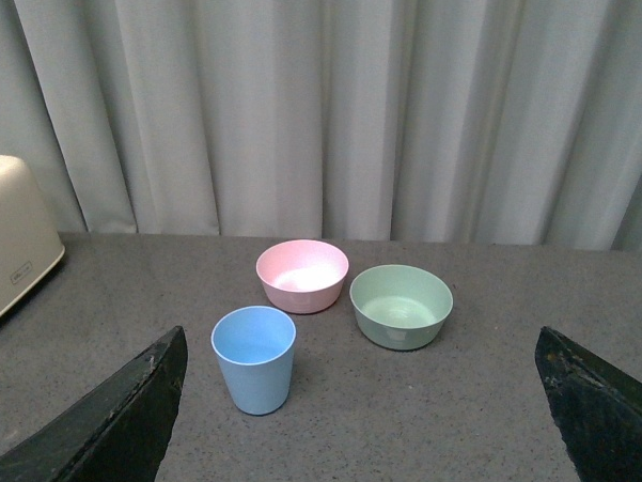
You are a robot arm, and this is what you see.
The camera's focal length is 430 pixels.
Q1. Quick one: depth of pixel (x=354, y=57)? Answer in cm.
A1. about 57.2 centimetres

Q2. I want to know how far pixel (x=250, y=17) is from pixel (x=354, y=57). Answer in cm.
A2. about 14.3 centimetres

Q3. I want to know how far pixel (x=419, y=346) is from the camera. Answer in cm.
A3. about 47.9 centimetres

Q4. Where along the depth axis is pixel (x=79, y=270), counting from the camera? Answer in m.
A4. about 0.620 metres

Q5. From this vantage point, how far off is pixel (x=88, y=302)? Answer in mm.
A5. about 557 millimetres

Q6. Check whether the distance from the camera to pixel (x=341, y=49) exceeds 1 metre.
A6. no

